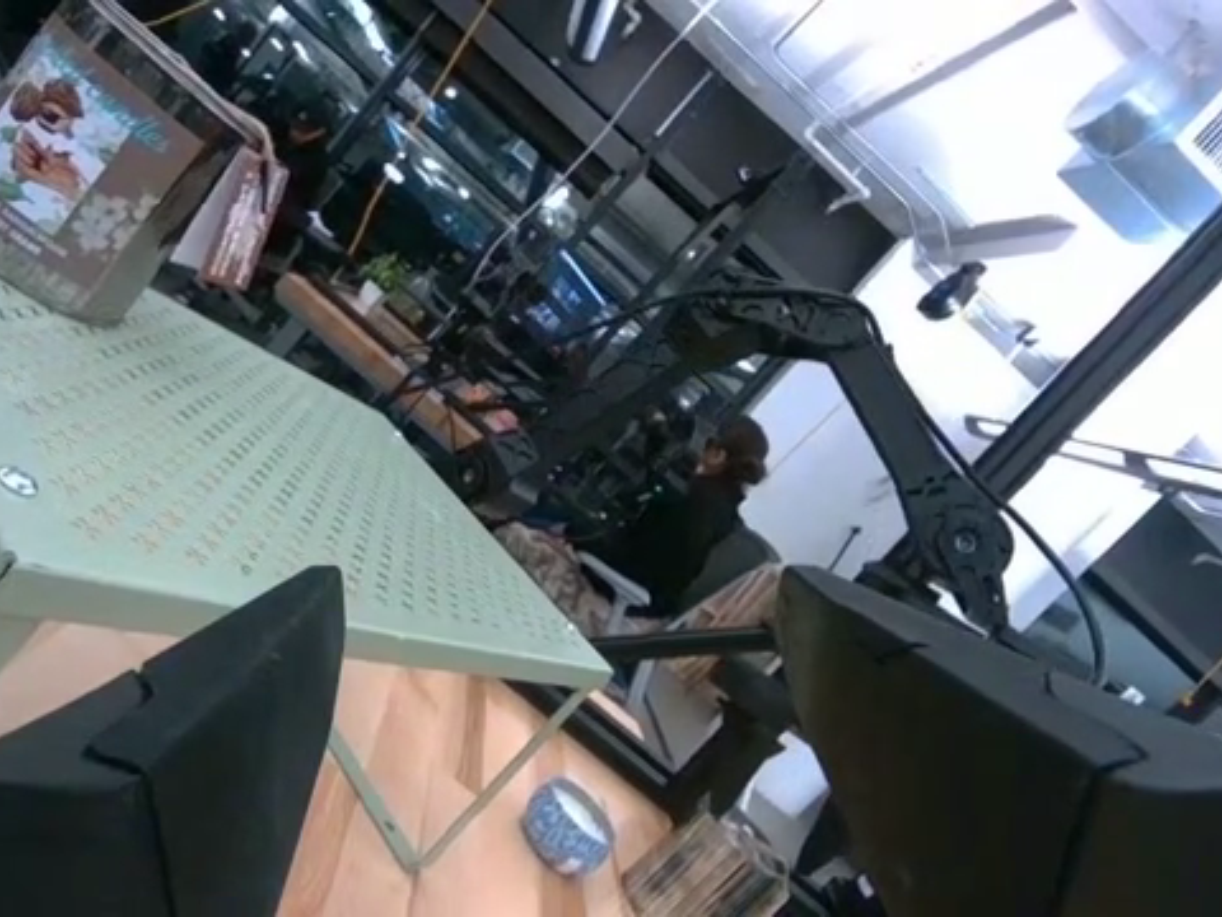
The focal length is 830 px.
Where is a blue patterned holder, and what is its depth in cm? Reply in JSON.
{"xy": [563, 824], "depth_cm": 58.0}
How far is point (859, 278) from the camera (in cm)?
423.5
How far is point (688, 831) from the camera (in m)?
0.633
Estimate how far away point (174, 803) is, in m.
0.062
